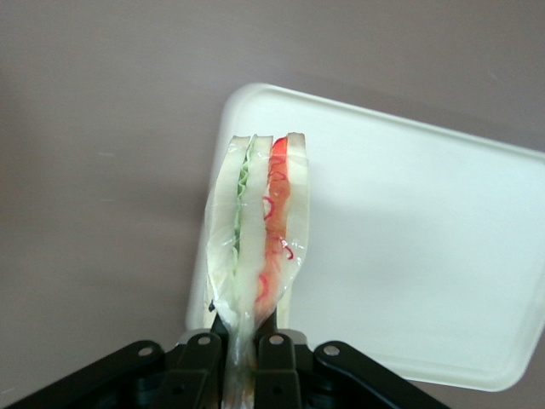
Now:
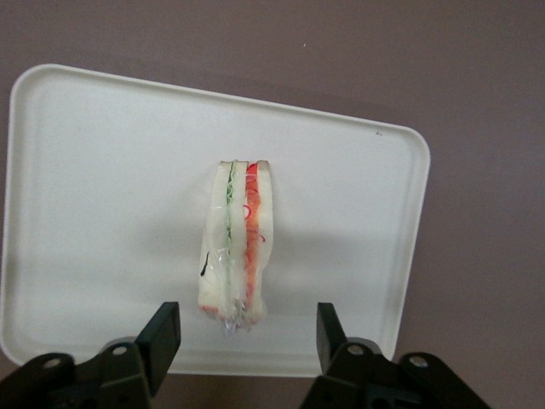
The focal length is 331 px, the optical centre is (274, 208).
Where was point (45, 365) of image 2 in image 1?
on the gripper
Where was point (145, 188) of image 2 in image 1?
[325, 202]
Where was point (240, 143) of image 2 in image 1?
[417, 167]
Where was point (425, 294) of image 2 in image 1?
out of view
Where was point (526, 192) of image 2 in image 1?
out of view
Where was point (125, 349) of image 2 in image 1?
on the gripper
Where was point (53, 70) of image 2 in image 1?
[263, 88]
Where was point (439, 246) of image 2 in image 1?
out of view
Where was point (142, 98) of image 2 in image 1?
[336, 119]
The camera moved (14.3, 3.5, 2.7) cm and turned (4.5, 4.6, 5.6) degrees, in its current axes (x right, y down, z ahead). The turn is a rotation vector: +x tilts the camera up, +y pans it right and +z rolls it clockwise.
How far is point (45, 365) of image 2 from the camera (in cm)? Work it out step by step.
Same point in image 1: it moves with the camera, so can't triangulate
Depth by eye ≈ 10.1 cm
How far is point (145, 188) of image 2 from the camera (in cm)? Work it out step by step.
Same point in image 1: (325, 202)
Lens distortion: small
Corrected for the turn = (325, 202) rotated by (-4.5, -4.6, -5.6) degrees = (299, 224)
Parallax in x = 299 - 145 = 154 px
Pixels from centre = 299 - 274 = 25 px
Depth = (focal length · move right - pixels from centre · move ahead) / parallax = (331 · 14.3 - 25 · 2.7) / 154 = (4733.3 - 67.5) / 154 = 4665.8 / 154 = 30.3 cm
